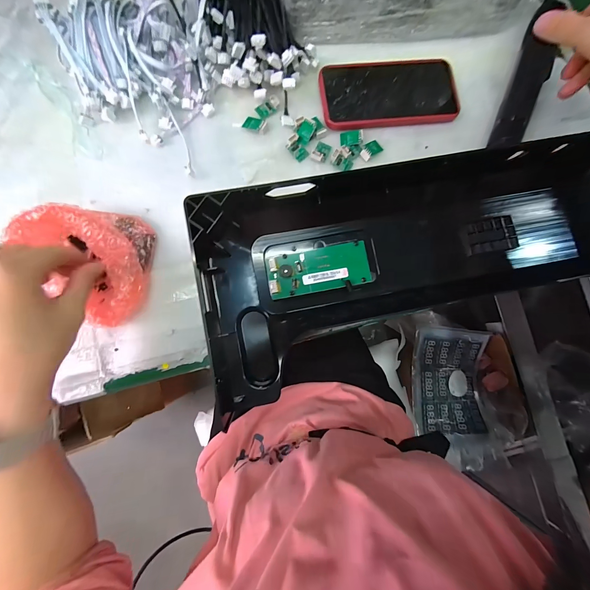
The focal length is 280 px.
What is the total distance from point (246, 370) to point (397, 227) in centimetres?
22.8

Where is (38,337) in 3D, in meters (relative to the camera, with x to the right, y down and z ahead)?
(-0.180, 0.030, 0.198)

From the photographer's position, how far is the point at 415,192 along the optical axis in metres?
0.31

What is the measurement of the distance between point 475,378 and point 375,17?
3.094ft

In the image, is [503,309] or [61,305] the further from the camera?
[503,309]

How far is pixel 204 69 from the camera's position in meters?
0.33

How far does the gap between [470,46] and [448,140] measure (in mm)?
142

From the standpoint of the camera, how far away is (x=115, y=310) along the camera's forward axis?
0.888ft

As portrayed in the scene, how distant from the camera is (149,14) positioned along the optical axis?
30.4 cm

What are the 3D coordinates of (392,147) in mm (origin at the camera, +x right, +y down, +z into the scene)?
(118, -178, 340)

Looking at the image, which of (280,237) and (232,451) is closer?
(280,237)

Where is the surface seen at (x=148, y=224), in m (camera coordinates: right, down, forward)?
(-0.161, -0.078, 0.309)

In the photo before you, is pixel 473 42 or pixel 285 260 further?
pixel 473 42

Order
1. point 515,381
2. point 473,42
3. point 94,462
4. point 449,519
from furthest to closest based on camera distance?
point 515,381, point 94,462, point 473,42, point 449,519

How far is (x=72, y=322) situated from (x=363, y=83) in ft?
1.54

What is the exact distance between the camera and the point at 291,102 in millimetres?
341

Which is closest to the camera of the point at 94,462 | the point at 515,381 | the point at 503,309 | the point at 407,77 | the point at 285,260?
the point at 285,260

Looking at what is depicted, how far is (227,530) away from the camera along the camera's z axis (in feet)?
0.76

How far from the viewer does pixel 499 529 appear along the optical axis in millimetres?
194

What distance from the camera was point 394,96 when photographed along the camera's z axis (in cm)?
44.3

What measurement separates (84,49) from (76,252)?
0.23m

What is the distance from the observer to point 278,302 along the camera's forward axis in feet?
0.99

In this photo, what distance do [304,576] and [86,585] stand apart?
0.19 m
